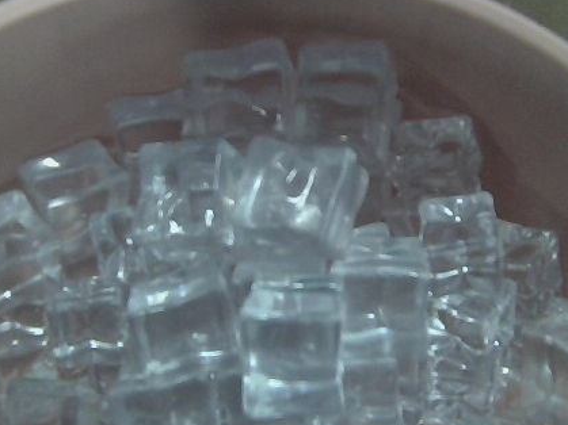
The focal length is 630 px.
(1) Could you estimate how far the point at 65,333 is from the camera? Reply in plain English.
Solution: Seen from the camera, the point at 65,333 lies at a depth of 6.4 inches.
(2) Which has the lower depth value, the point at 22,106 or the point at 185,381? Reply in plain English.
Solution: Between the point at 22,106 and the point at 185,381, the one more in the foreground is the point at 22,106.
(3) Is the distance from the camera to the point at 559,130 smaller than the distance from the camera to the point at 449,253? Answer yes or no.
Solution: yes
